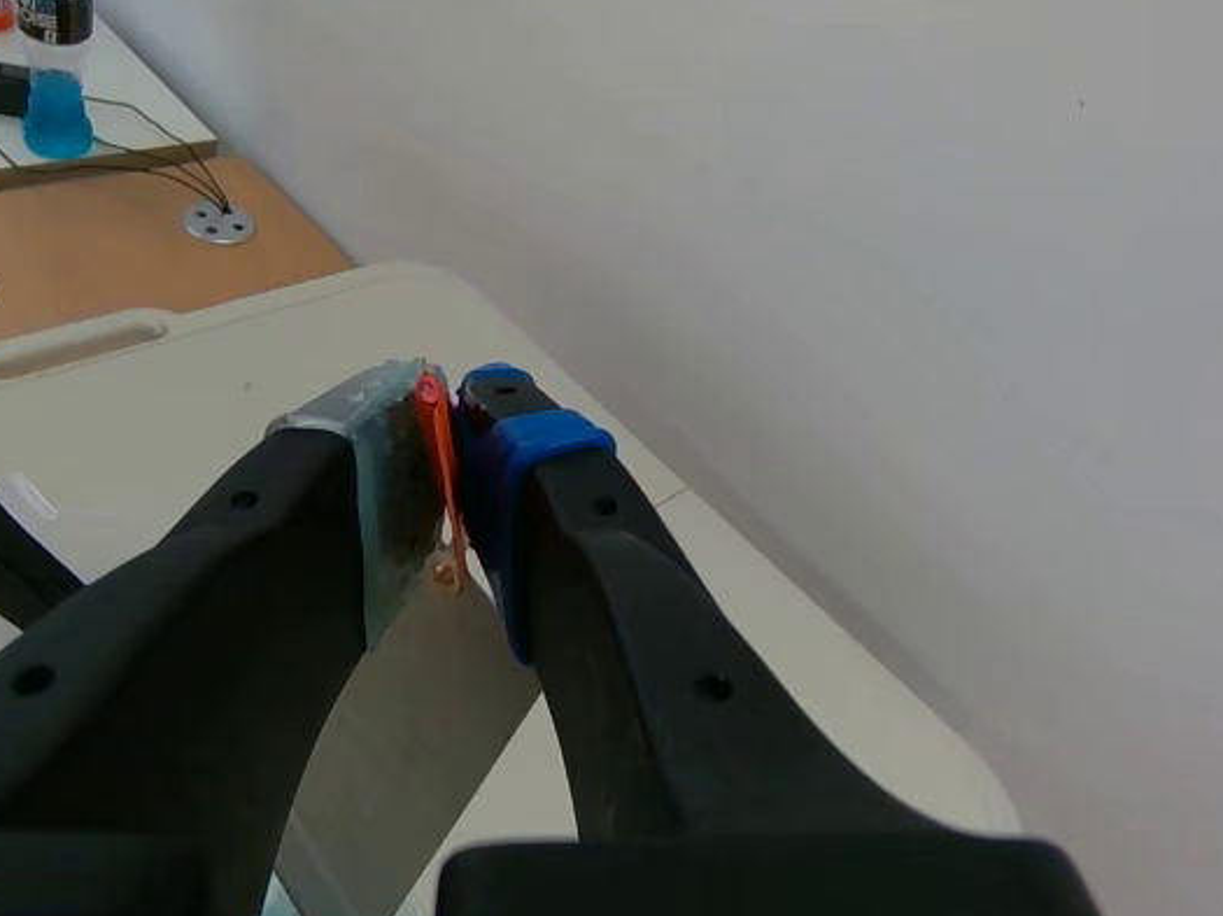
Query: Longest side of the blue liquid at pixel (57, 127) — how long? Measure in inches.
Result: 3.5 inches
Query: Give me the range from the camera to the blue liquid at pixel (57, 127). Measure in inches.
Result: 38.6 inches
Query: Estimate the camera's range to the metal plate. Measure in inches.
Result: 39.5 inches
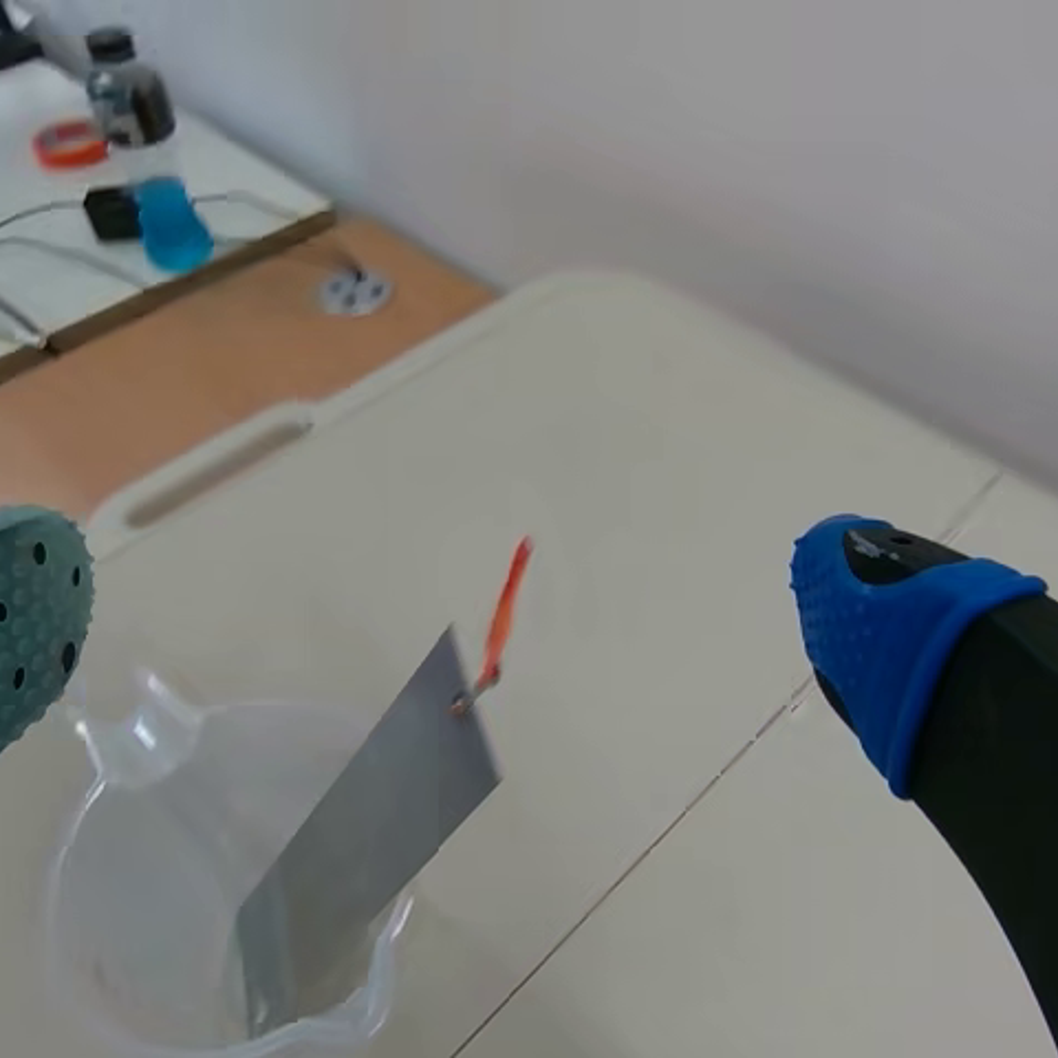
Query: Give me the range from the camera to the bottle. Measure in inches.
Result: 30.7 inches
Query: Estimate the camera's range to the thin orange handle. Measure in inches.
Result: 13.9 inches
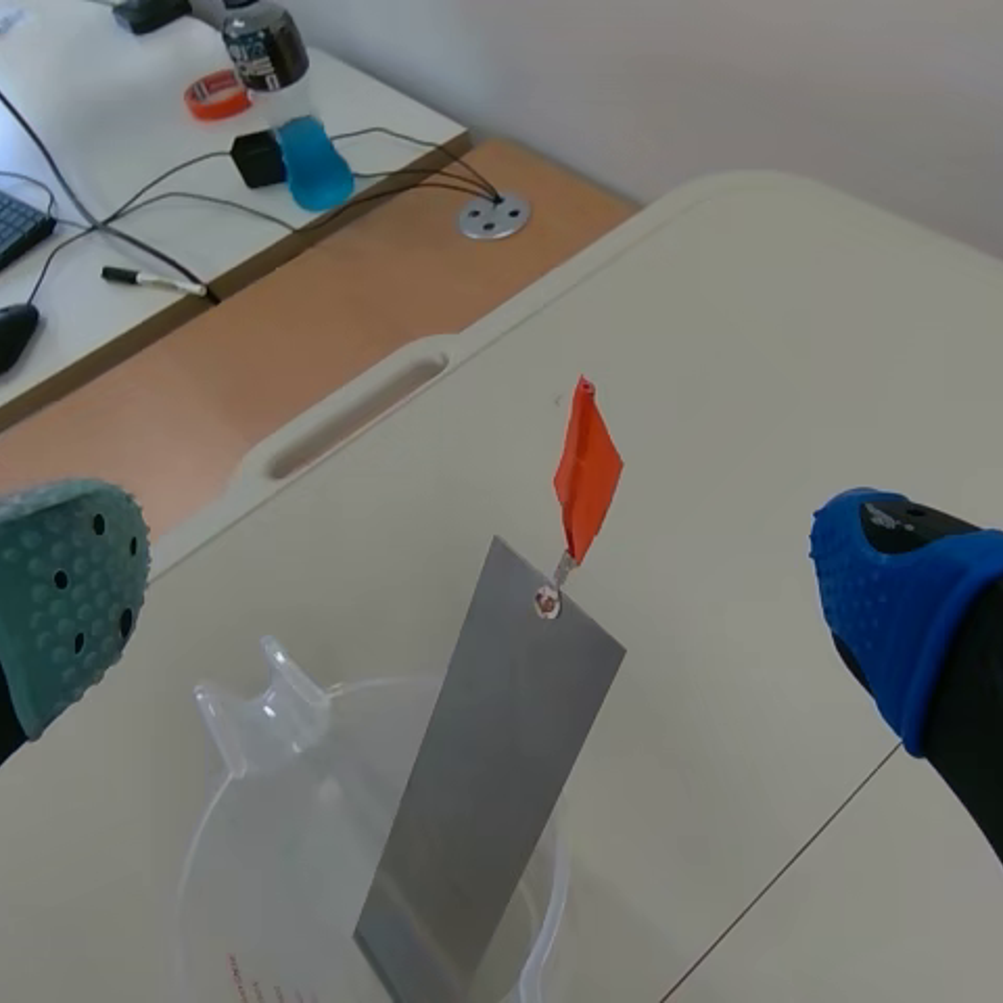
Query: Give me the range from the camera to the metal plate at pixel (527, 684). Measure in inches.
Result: 7.1 inches
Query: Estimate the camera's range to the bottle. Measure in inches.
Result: 28.8 inches
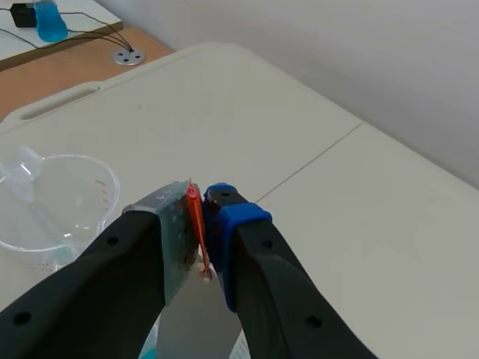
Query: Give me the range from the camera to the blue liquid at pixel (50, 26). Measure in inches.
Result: 36.5 inches
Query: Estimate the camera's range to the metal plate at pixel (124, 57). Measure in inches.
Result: 36.9 inches
